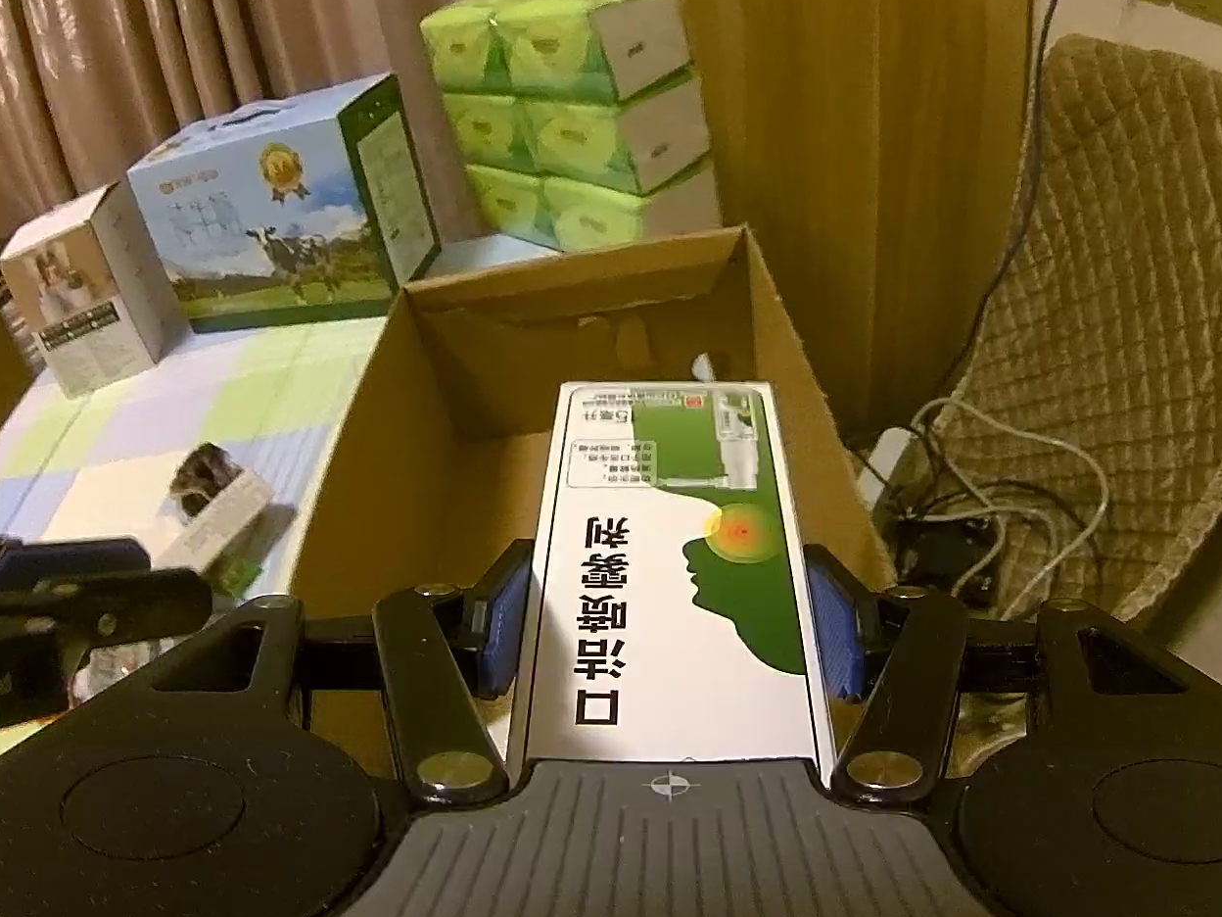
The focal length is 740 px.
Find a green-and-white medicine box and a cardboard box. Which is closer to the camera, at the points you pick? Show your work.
Green-and-white medicine box: at (668, 618), depth ≈ 11.9 cm
Cardboard box: at (85, 282), depth ≈ 55.8 cm
Compare the depths: 11.9 < 55.8
Closer to the camera: green-and-white medicine box
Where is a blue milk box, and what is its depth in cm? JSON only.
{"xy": [281, 211], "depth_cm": 58.1}
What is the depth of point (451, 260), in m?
0.72
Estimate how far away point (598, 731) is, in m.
0.10
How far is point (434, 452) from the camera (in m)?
0.43
